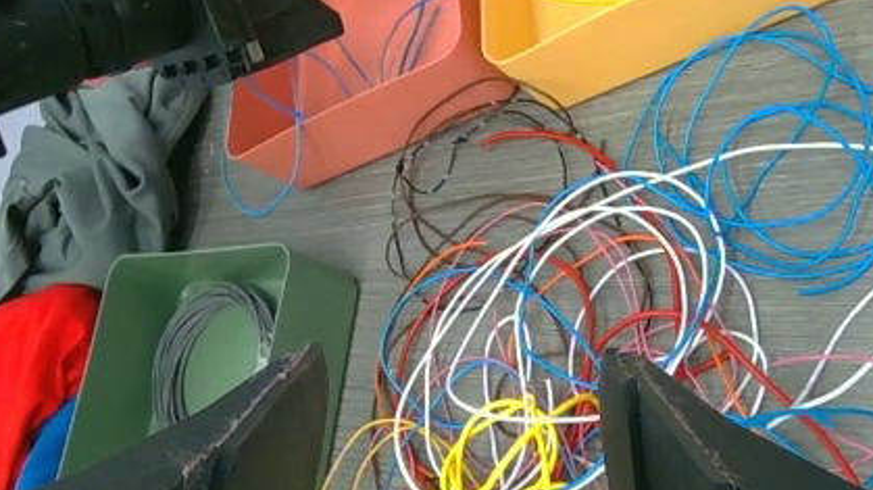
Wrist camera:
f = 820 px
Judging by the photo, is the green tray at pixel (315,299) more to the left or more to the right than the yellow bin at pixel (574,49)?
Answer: Left
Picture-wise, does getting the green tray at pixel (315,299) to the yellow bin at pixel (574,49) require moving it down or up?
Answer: Up
